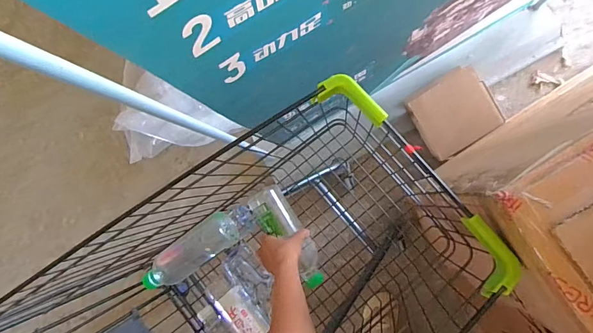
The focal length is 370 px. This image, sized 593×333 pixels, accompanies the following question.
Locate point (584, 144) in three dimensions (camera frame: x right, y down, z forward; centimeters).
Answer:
(26.4, -2.0, 33.5)

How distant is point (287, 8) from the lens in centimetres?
43.6

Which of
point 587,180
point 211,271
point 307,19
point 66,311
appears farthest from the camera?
point 211,271

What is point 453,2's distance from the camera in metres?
0.685

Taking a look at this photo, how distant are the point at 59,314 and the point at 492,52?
1200mm

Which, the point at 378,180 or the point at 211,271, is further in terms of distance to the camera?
the point at 211,271

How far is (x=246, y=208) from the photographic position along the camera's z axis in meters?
0.722

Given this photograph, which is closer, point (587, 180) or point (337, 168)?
point (587, 180)

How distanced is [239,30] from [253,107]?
0.757ft

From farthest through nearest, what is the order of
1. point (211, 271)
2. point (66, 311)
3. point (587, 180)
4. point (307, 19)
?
point (211, 271), point (66, 311), point (307, 19), point (587, 180)

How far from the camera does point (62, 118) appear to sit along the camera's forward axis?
51.58 inches

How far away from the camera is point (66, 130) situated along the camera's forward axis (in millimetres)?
1323

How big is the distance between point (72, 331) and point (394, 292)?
544 mm

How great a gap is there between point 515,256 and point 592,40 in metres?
1.025

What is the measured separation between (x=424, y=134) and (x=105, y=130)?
1.066 meters

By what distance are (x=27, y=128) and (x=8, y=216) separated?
336mm

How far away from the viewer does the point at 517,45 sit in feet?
3.454

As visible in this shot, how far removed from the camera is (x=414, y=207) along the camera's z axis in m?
0.655

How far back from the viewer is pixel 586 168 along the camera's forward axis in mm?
329

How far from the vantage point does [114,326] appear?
0.627 meters

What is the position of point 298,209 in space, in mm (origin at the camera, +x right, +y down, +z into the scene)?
(3, 82, 706)

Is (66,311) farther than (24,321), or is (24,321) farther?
(66,311)

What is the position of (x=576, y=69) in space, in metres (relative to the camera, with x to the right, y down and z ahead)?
(0.793, -0.275, 1.037)
